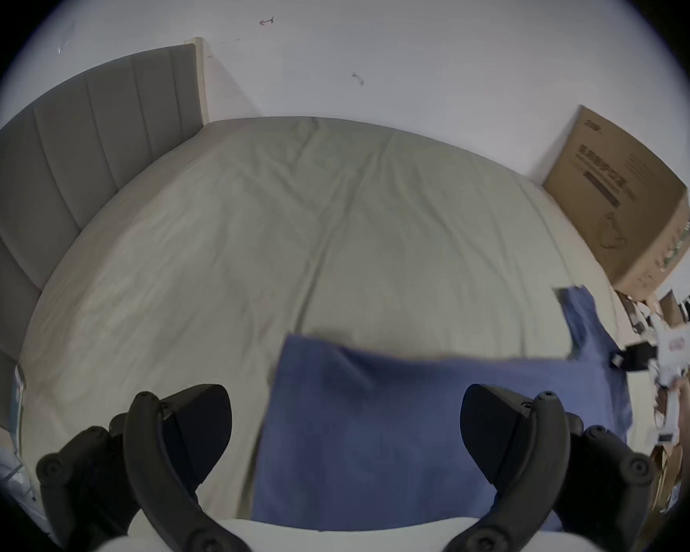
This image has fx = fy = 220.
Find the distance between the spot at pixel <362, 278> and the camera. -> Around 244 mm.
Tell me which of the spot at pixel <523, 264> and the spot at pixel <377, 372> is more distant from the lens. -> The spot at pixel <523, 264>.
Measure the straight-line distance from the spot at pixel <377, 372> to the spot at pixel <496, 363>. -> Around 137 mm.
